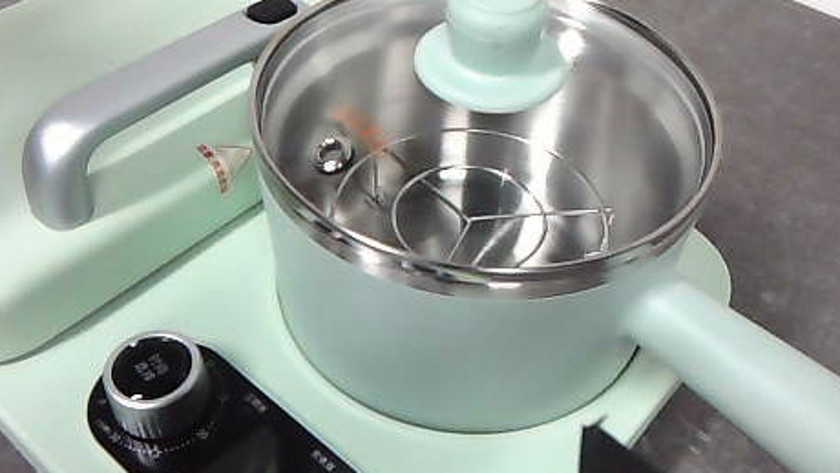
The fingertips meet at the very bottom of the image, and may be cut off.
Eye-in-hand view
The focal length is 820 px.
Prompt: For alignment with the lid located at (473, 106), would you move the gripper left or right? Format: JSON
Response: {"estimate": "right"}

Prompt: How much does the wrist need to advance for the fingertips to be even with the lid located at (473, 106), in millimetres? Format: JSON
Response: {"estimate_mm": 149}

